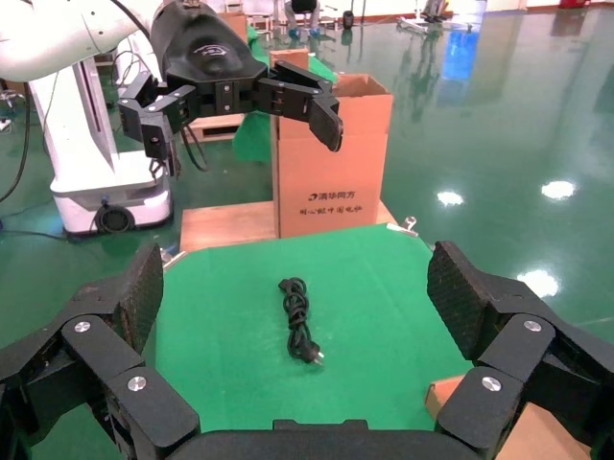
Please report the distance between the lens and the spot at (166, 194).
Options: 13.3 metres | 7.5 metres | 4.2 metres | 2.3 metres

2.3 metres

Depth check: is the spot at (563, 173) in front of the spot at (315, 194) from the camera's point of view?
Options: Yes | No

No

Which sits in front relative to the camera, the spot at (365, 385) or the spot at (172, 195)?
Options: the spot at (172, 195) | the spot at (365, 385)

the spot at (365, 385)

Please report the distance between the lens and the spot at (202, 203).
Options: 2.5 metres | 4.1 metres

2.5 metres

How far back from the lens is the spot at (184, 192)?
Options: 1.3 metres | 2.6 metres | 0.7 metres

2.6 metres

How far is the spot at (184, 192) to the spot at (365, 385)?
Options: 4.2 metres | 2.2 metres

2.2 metres

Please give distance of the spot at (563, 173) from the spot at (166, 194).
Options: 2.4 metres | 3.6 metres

2.4 metres

